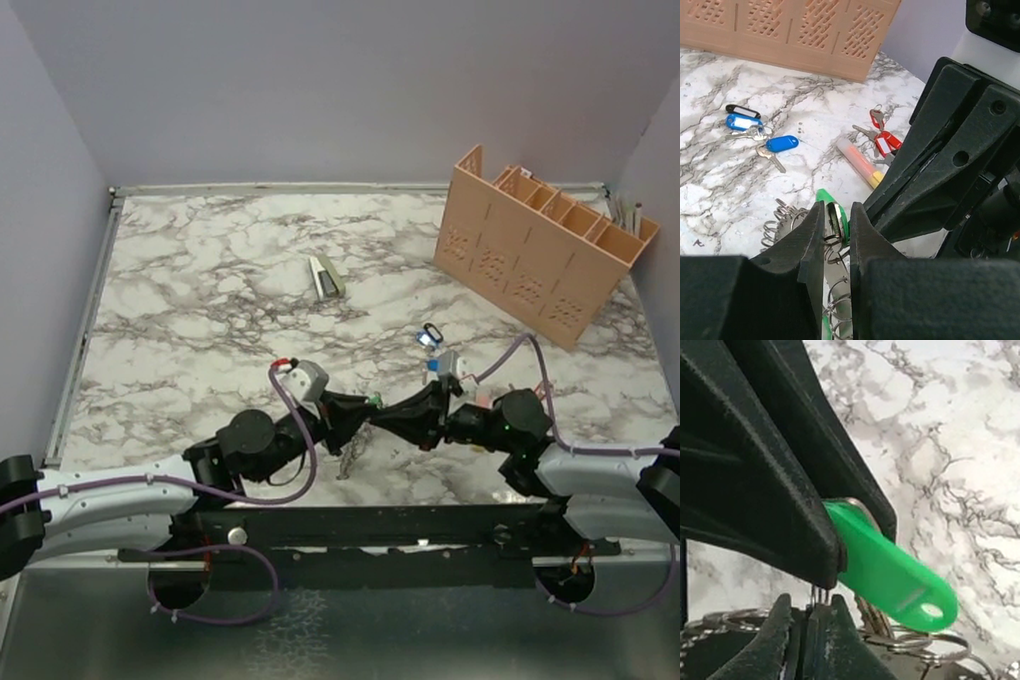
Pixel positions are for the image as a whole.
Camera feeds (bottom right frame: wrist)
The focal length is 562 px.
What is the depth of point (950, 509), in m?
0.39
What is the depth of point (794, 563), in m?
0.13
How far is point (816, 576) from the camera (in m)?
0.13
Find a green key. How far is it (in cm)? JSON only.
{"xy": [897, 572], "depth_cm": 13.5}
